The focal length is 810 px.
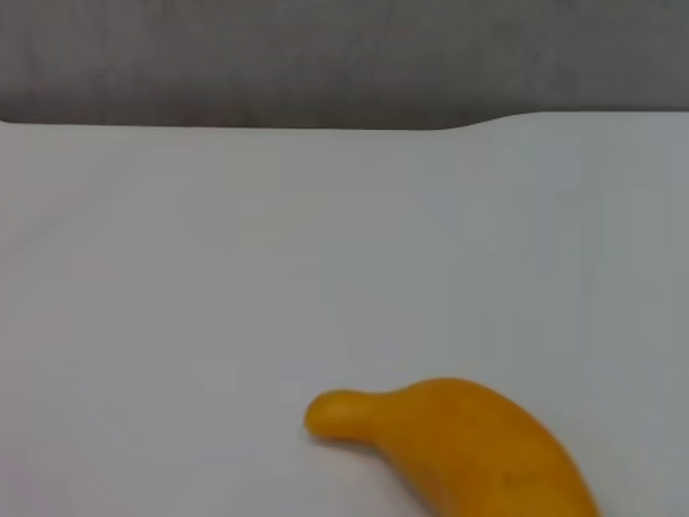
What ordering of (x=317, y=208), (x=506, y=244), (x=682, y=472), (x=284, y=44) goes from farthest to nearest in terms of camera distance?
(x=284, y=44), (x=317, y=208), (x=506, y=244), (x=682, y=472)

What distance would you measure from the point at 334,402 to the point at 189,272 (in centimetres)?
13.2

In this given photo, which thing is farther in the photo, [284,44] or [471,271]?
[284,44]

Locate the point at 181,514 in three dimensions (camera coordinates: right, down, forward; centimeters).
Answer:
(-5.2, 8.2, 25.9)

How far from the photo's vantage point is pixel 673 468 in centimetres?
25.0

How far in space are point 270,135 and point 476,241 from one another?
0.595 feet

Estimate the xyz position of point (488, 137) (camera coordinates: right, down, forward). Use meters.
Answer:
(0.080, -0.068, 0.455)

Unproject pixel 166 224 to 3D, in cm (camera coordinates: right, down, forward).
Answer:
(-9.2, -1.8, 42.1)

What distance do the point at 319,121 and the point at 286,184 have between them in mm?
99

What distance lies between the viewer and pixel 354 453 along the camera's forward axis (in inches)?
10.68

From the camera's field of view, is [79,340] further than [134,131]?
No

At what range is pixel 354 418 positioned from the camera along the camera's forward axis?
0.268 metres

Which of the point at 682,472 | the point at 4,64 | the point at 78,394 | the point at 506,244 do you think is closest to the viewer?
the point at 682,472

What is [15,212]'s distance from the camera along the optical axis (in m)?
0.457

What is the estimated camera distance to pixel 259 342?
0.328 meters

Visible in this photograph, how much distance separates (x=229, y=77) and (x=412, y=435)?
0.343 meters

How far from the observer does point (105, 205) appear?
44.9 centimetres

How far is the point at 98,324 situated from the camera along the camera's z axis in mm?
354

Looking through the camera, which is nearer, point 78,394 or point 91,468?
point 91,468

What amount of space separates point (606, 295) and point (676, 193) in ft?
0.284

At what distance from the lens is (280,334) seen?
33.1 centimetres

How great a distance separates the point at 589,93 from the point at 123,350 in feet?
0.950

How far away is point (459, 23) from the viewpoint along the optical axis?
1.507 ft
